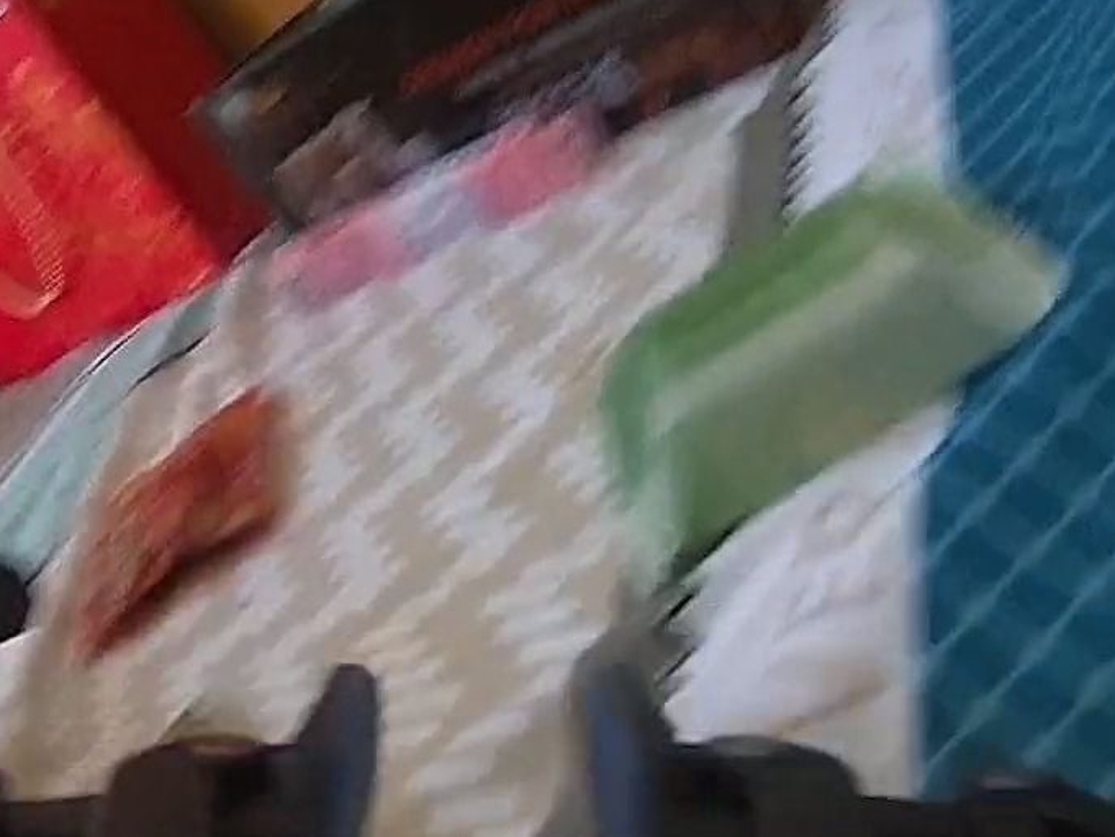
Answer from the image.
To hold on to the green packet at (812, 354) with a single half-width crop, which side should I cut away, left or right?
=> Left
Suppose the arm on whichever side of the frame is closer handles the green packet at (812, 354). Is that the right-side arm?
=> Yes
